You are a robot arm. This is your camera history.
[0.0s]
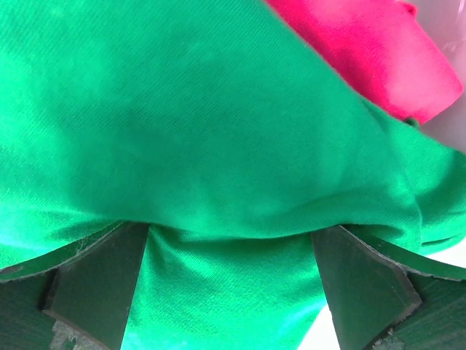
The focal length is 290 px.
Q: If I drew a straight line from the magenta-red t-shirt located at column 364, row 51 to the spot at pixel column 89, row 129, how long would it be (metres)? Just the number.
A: 0.118
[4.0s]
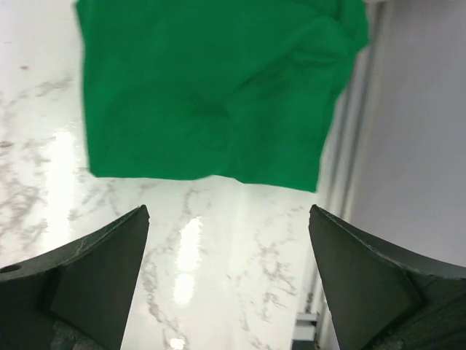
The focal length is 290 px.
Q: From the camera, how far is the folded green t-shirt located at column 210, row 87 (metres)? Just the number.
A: 0.265
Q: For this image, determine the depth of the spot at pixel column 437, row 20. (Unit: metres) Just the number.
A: 0.287
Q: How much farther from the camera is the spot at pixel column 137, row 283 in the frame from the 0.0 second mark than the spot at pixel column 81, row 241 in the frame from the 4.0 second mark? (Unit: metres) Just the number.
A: 0.036
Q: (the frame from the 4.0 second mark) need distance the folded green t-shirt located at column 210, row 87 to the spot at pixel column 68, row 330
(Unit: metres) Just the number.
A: 0.226
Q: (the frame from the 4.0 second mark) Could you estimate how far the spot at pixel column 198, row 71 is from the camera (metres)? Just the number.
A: 0.261
